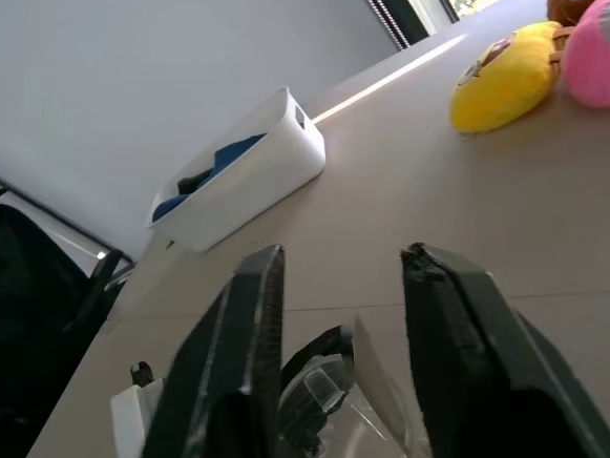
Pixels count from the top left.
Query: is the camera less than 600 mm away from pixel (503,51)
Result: Yes
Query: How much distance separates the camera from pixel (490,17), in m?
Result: 0.460 m
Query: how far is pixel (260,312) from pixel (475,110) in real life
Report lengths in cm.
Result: 29.6 cm
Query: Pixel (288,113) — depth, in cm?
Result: 44.3 cm
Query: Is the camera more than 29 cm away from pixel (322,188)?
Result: Yes
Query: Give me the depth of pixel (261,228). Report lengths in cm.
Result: 49.0 cm
